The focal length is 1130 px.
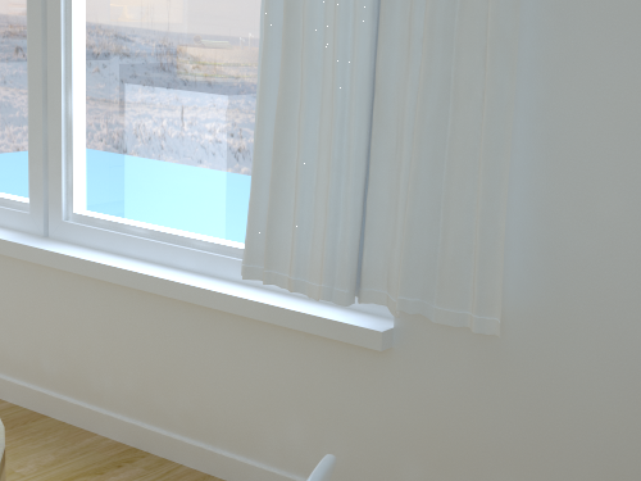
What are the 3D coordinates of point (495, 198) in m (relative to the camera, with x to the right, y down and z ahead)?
(0.38, -0.09, 2.45)

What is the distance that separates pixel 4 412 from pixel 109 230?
70 centimetres

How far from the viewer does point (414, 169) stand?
8.29 ft

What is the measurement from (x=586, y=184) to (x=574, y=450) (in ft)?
1.97

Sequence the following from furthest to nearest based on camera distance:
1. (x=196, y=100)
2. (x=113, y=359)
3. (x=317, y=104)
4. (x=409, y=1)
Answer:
(x=113, y=359) → (x=196, y=100) → (x=317, y=104) → (x=409, y=1)

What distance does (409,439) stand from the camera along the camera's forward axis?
9.16ft

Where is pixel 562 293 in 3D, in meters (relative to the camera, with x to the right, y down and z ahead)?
(0.53, 0.12, 2.47)

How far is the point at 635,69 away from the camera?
89.9 inches

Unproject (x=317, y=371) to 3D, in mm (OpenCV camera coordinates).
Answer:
(-6, 336, 2946)

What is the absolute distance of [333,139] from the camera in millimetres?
2628

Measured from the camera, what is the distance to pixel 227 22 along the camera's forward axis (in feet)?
10.1

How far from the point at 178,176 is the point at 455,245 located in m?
1.06

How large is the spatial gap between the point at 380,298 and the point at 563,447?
0.54 m

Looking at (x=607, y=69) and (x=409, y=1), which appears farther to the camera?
(x=409, y=1)

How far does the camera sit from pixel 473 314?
2511 millimetres

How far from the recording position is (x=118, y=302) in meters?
3.38

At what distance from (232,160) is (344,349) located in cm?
64

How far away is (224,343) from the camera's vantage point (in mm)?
3137

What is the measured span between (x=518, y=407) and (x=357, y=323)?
458 millimetres

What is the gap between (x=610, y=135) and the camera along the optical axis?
2.34 meters

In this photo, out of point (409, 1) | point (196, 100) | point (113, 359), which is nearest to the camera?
point (409, 1)

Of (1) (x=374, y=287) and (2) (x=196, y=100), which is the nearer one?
(1) (x=374, y=287)

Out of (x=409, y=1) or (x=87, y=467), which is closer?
(x=409, y=1)
